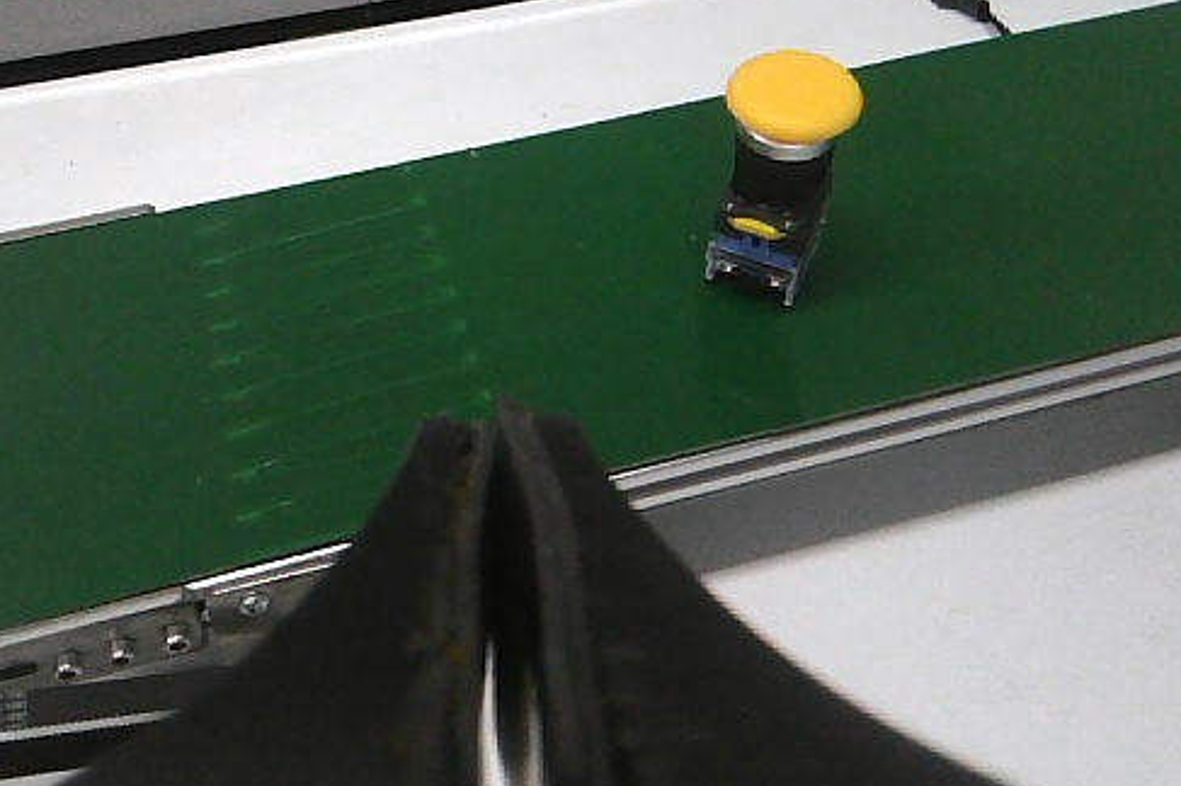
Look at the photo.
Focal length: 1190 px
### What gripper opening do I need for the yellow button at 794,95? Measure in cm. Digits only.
3.5

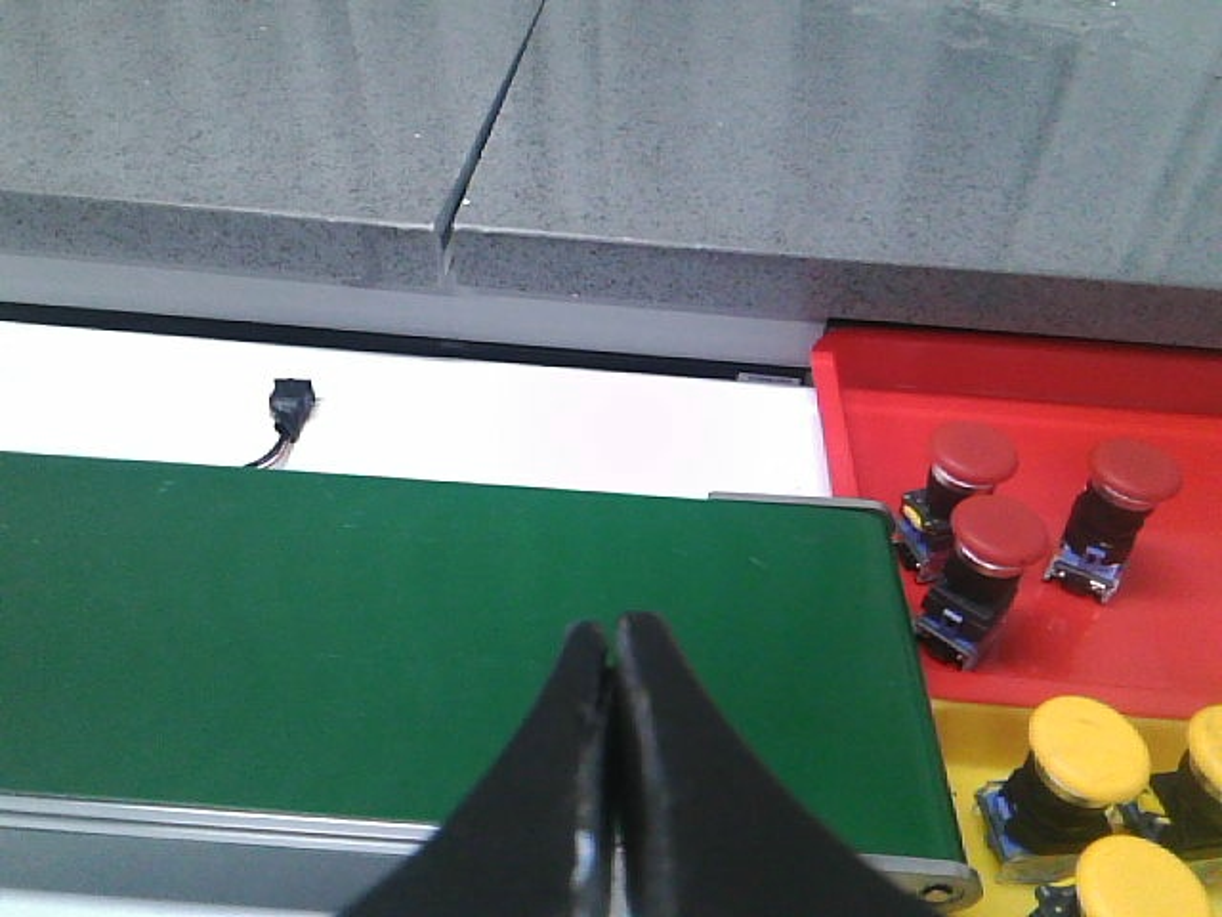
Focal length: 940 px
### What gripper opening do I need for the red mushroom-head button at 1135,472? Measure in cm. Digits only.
3.7

